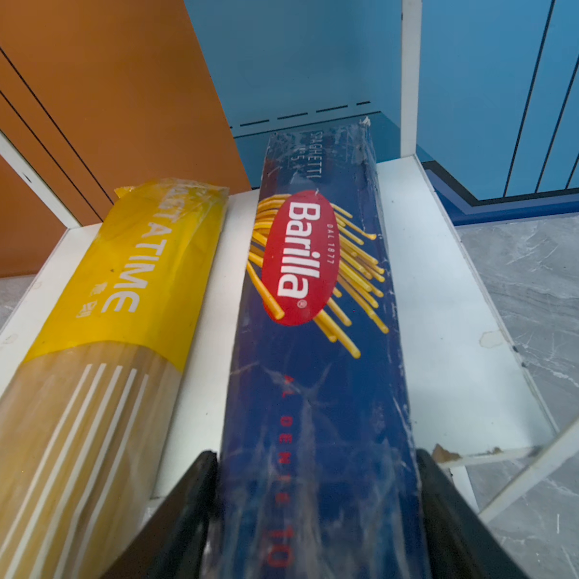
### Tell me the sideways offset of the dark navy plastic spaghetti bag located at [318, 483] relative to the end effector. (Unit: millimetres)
Maybe 1 millimetre to the right.

